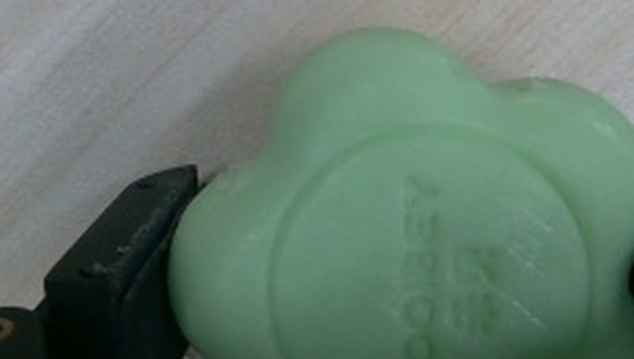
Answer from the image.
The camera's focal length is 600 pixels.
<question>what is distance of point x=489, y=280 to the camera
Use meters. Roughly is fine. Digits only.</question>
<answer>0.07</answer>
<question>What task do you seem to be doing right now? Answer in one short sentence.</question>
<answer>I seem to be gripping a green, soap-like object, perhaps to pick it up or put it down.</answer>
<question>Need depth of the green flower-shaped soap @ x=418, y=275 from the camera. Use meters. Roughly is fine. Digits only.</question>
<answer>0.07</answer>
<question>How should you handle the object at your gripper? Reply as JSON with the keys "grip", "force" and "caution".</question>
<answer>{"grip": "hold it by opposite sides of its rim", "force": "gentle but firm", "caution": "its smooth surface may slip or get marked if squeezed too hard"}</answer>
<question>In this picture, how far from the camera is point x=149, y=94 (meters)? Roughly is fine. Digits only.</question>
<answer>0.10</answer>
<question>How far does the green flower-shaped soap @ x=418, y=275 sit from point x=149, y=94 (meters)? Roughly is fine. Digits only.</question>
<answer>0.06</answer>
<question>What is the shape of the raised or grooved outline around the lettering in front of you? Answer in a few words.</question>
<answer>Round, like a circle.</answer>
